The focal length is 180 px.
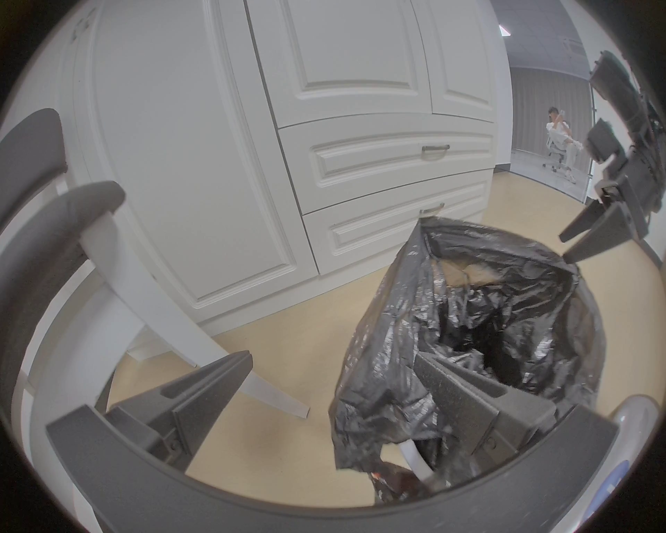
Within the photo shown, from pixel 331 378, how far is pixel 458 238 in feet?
1.179

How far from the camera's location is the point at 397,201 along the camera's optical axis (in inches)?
17.94

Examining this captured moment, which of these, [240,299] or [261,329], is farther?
[261,329]

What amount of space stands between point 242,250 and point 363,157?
1.119 feet

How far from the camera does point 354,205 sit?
418 mm

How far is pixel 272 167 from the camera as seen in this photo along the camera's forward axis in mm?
309

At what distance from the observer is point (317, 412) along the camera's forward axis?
30.2 centimetres

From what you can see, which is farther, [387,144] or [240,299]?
[240,299]

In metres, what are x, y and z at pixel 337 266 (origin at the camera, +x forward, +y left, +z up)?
(0.504, -0.014, 0.002)

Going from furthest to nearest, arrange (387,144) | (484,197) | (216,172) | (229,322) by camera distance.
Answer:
(484,197), (229,322), (387,144), (216,172)

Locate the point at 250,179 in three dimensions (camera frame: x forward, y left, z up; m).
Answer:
(0.307, 0.156, 0.168)

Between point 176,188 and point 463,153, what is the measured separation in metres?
0.763

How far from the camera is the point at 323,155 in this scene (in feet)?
1.079

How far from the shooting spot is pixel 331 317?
485mm

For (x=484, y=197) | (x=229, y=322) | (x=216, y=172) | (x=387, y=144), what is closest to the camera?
(x=216, y=172)

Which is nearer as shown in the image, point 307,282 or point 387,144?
point 387,144

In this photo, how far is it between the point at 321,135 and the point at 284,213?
17.5cm

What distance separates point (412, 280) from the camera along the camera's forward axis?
5.71 inches

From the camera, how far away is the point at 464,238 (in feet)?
0.501

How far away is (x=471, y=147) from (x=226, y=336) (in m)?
0.997

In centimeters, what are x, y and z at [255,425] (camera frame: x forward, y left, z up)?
(28.6, 16.4, -33.7)

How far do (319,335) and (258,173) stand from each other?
1.306 feet

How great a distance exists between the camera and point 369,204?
0.433 metres
